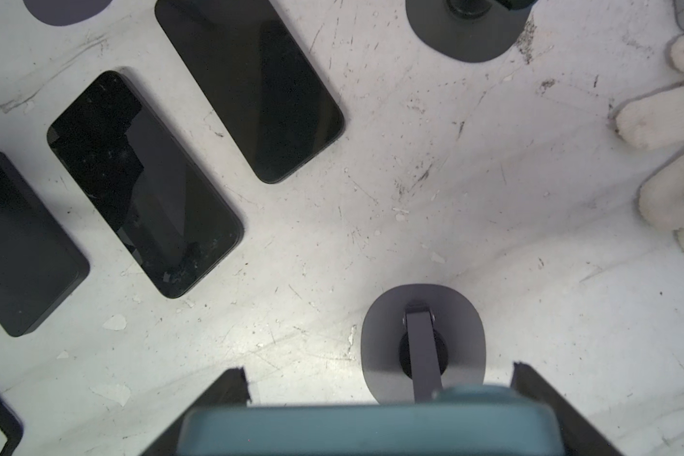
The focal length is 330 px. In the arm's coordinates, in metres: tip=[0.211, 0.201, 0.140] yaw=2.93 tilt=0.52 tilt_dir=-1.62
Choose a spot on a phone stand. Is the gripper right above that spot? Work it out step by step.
Phone stand: at (423, 337)
Spot straight below the gripper: (392, 289)
Offset right in the image ≈ 0.019 m
Offset up in the image ≈ -0.019 m
Image right, in the arm's axes = (cos(yaw), sin(yaw)) = (cos(2.93), sin(2.93)) = (-0.978, 0.210)
Image up, in the arm's axes = (-sin(yaw), cos(yaw)) = (-0.210, -0.978)
Move = offset right × image right + offset up × image up = 0.019 × (-0.978, 0.210) + (-0.019) × (-0.210, -0.978) = (-0.015, 0.023) m
New position = tip + move = (0.211, 0.201) + (-0.015, 0.023) = (0.196, 0.224) m
Length of the move = √((-0.015)² + 0.023²) = 0.027 m
Lined up (within 0.02 m)? 0.027 ≥ 0.02, so no
